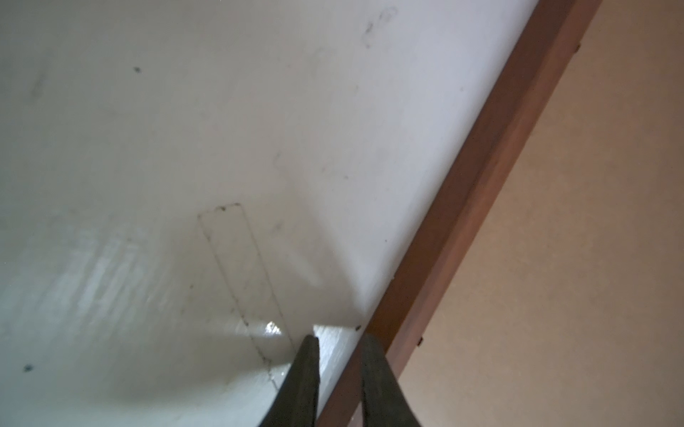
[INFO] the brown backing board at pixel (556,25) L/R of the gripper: right
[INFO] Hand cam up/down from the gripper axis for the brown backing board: up
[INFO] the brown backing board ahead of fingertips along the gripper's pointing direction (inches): 2.5
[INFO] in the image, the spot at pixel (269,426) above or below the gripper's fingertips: below
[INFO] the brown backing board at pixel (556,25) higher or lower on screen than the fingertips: higher
